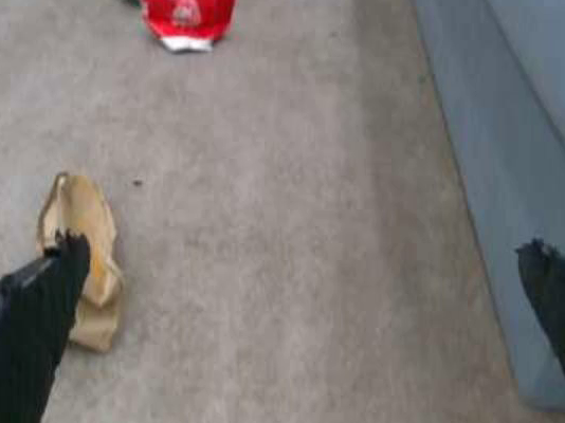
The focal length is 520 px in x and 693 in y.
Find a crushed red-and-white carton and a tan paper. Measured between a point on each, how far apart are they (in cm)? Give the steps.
Crushed red-and-white carton: at (188, 6), depth ≈ 85.9 cm
Tan paper: at (75, 207), depth ≈ 55.8 cm
Gap in the image plane ≈ 28.2 cm
Depth gap = 85.9 − 55.8 = 30.1 cm
Distance = √(gap in the image plane² + depth gap²) = √(28.2² + 30.1²) = 41.2 cm
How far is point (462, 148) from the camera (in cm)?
69.5
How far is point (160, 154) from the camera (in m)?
0.706
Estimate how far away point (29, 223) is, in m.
0.609
